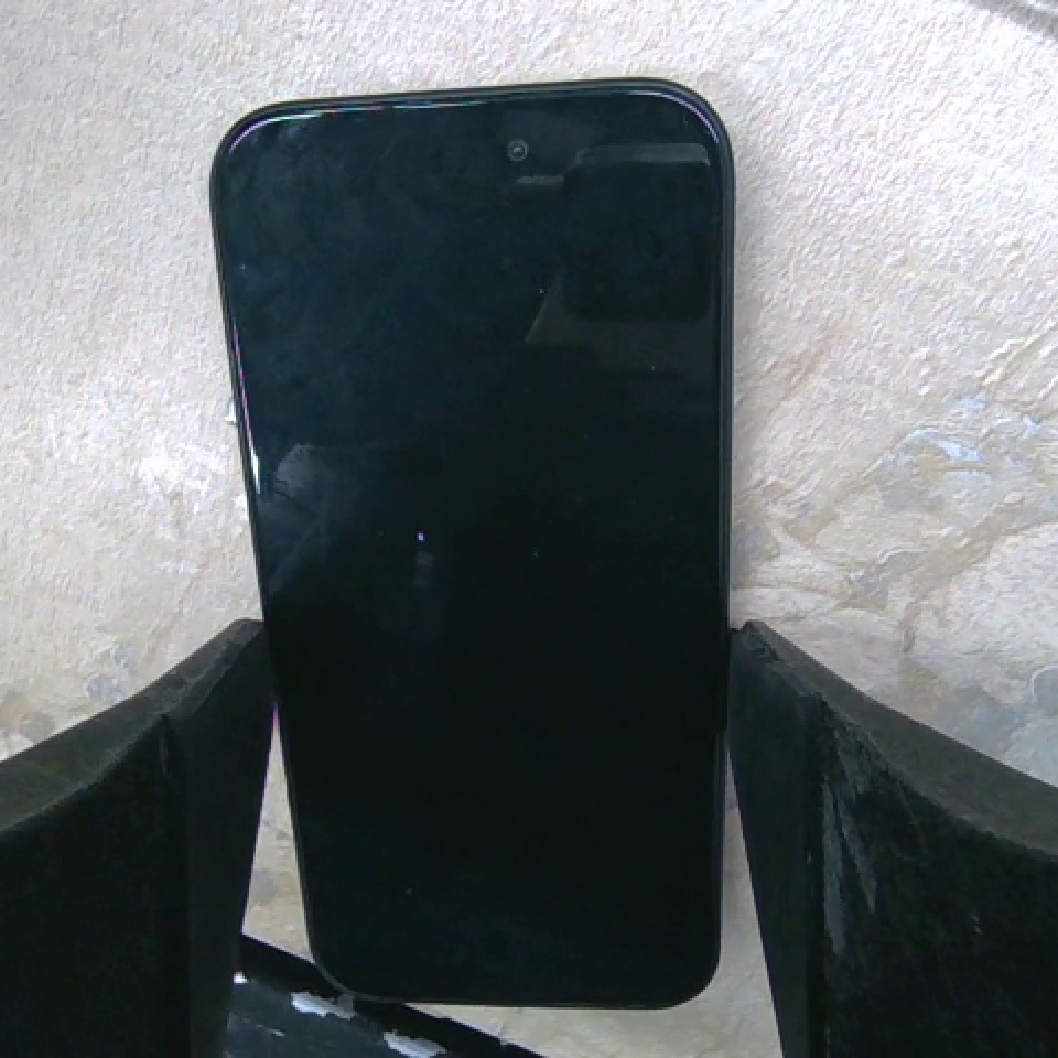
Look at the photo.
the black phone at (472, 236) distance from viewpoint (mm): 129
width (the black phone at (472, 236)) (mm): 70
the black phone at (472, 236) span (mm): 144
